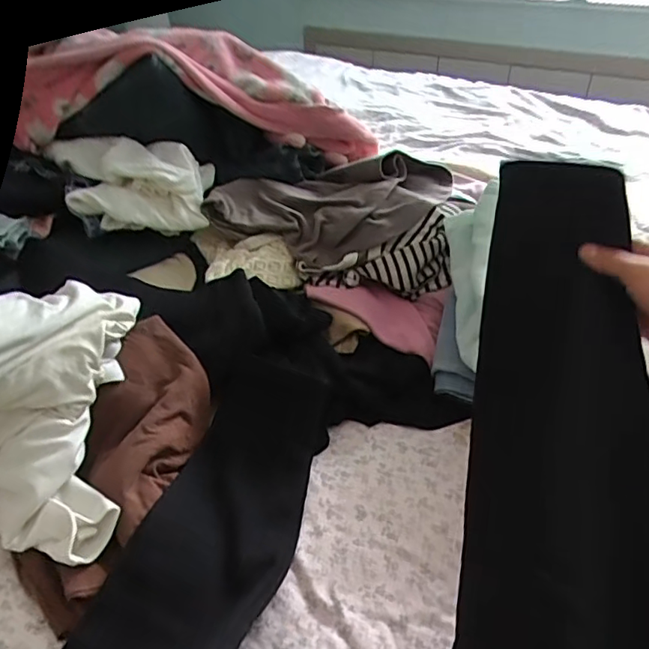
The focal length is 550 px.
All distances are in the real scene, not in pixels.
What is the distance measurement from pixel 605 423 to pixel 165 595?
1.589ft

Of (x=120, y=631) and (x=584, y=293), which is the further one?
(x=584, y=293)

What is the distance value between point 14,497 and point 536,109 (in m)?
1.489

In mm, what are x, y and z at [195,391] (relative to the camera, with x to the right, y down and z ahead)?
(-135, 70, 581)

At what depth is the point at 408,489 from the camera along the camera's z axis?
548 millimetres

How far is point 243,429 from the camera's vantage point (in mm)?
556

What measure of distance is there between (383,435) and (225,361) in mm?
193

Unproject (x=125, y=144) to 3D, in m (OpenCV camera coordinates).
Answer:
(-0.293, -0.266, 0.817)

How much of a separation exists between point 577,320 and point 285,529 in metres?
0.354

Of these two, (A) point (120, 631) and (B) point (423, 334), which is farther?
(B) point (423, 334)

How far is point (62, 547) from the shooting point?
45.5 cm

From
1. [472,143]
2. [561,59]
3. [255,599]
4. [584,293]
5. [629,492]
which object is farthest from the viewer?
[561,59]

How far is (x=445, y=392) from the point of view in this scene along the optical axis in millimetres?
655

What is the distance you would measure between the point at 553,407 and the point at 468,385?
9.7 cm

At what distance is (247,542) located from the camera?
484 millimetres

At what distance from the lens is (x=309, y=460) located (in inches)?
22.20

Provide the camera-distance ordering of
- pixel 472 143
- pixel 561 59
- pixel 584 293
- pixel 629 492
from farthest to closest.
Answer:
pixel 561 59, pixel 472 143, pixel 629 492, pixel 584 293

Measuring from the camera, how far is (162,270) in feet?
2.568

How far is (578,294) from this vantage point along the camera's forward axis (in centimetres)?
54.2

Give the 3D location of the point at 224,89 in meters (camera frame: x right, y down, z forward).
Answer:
(-0.151, -0.354, 0.835)

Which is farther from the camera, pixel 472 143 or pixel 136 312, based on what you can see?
pixel 472 143

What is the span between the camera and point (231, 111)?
2.783 ft

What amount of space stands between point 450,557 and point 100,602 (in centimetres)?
29.1
